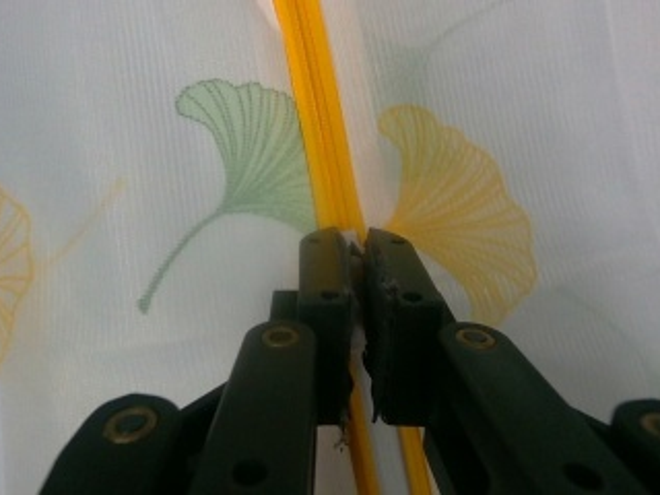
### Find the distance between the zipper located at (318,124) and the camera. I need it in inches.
4.7 inches

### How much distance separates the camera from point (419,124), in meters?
0.119 meters

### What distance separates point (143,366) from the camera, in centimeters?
11.0 centimeters

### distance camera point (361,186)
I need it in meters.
0.108 meters

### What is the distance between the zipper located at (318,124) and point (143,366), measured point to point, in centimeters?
7.6 centimeters

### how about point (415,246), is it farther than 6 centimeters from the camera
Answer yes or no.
yes

